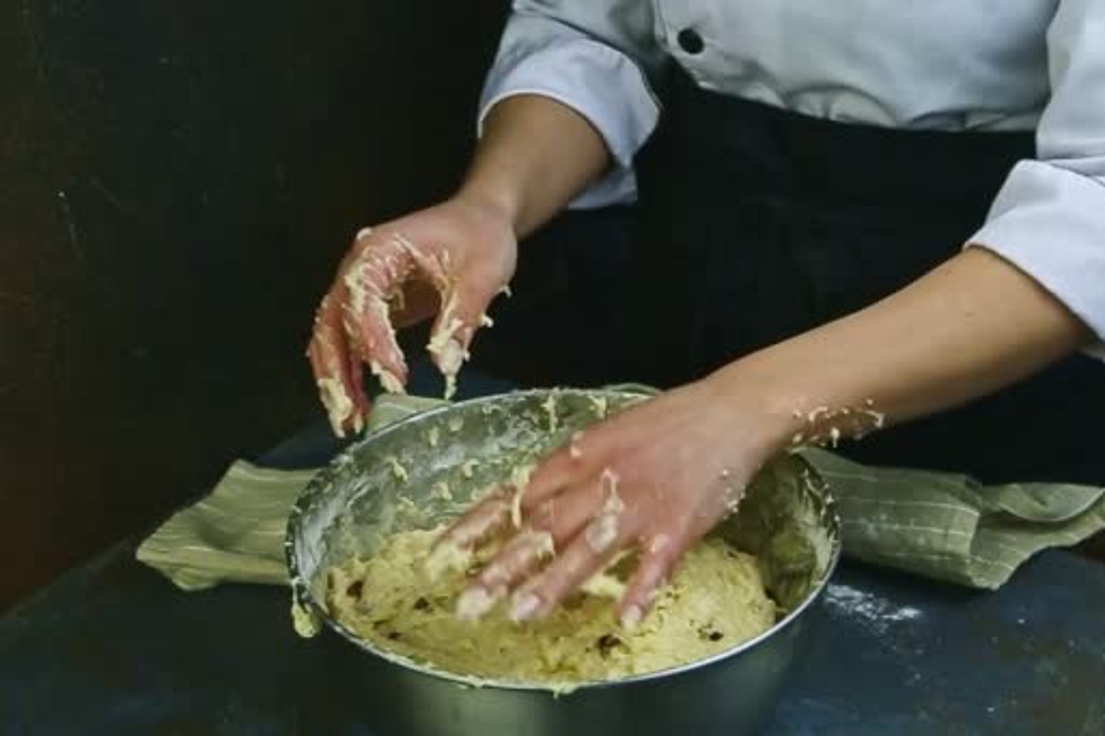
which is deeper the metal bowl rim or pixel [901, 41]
pixel [901, 41]
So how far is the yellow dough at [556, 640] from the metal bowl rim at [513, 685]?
4.8 inches
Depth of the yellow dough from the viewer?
42.2 inches
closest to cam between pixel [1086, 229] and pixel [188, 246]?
pixel [1086, 229]
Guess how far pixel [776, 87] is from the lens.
51.5 inches
